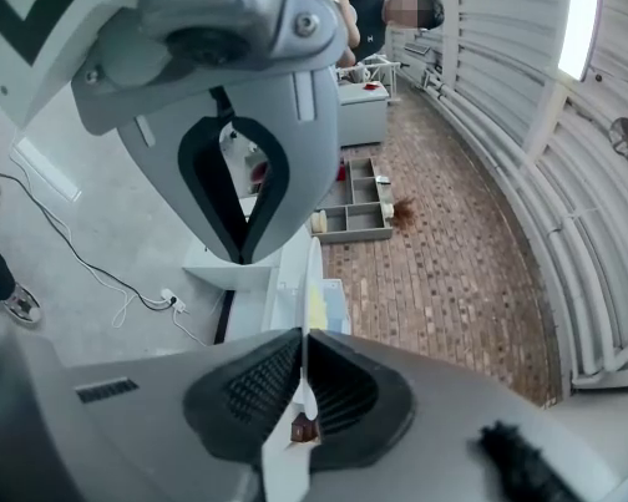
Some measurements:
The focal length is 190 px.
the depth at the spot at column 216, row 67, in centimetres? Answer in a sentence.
The spot at column 216, row 67 appears at a camera distance of 4.8 centimetres.
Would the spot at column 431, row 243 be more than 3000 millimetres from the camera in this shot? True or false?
False
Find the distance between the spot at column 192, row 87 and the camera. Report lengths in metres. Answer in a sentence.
The z-distance from the camera to the spot at column 192, row 87 is 0.053 metres.
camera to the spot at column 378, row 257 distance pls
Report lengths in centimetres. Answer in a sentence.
The camera sees the spot at column 378, row 257 at a depth of 130.1 centimetres.
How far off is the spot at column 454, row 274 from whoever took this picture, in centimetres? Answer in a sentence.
The distance between the lens and the spot at column 454, row 274 is 111.3 centimetres.
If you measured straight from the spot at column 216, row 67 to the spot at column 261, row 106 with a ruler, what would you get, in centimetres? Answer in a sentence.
The Euclidean distance from the spot at column 216, row 67 to the spot at column 261, row 106 measures 2.4 centimetres.
